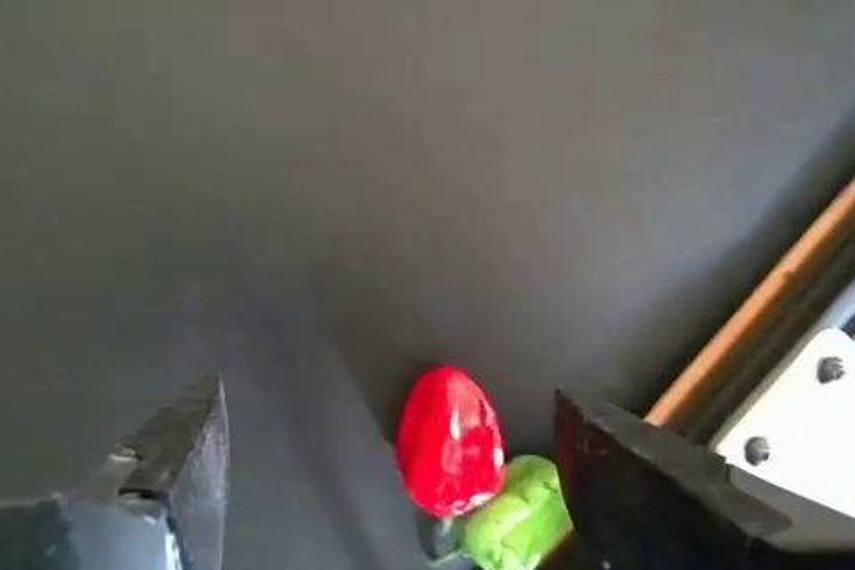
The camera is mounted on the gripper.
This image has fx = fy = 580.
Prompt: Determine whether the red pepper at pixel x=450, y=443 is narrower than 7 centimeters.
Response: yes

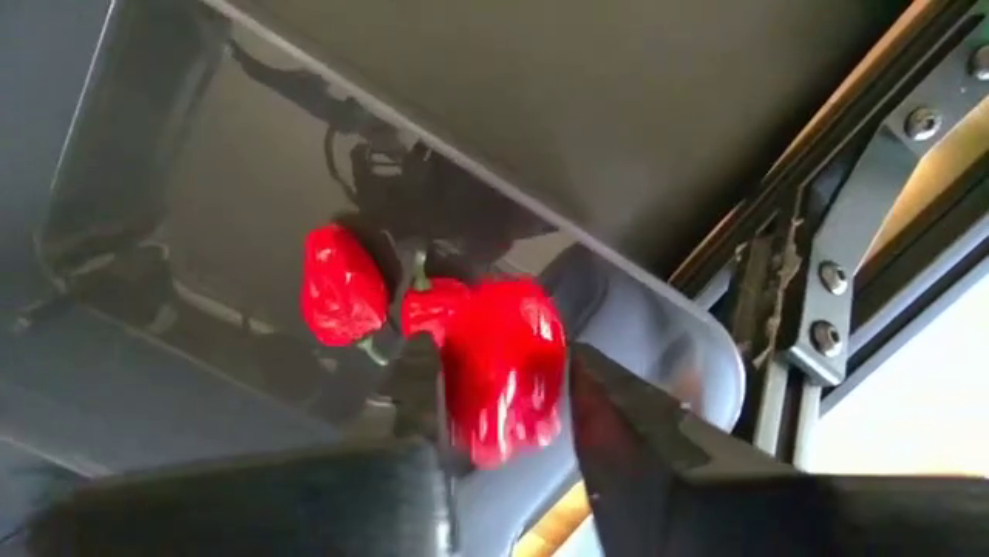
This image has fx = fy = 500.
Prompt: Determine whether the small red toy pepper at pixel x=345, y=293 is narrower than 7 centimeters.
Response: yes

